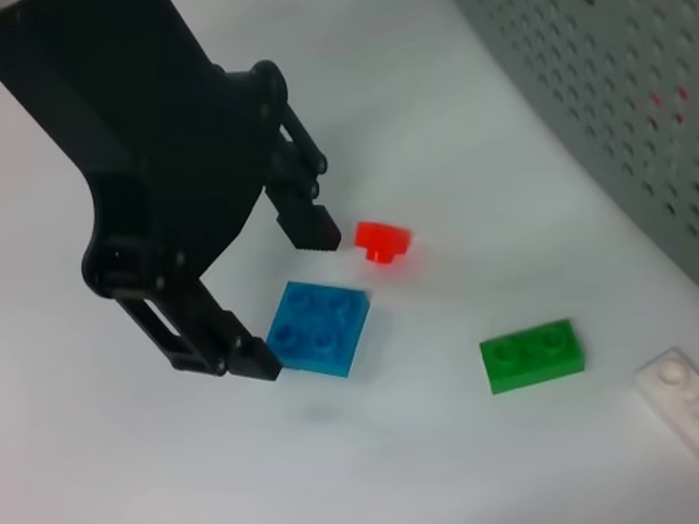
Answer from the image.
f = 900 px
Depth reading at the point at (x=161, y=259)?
I'd estimate 231 mm.
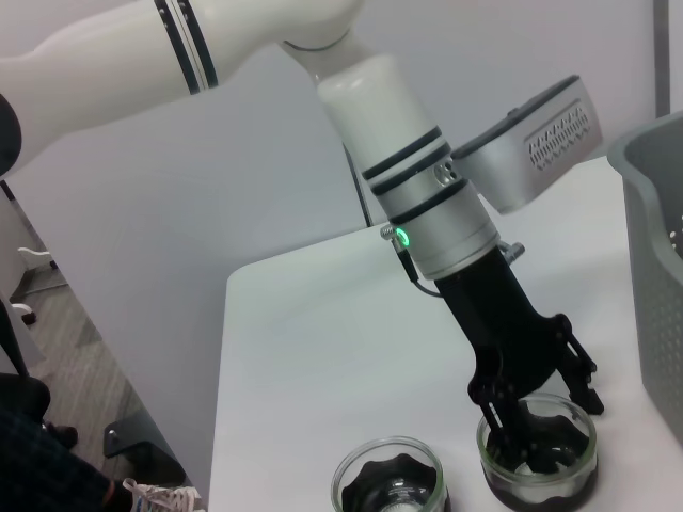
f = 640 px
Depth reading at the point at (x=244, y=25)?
I'd estimate 383 mm.
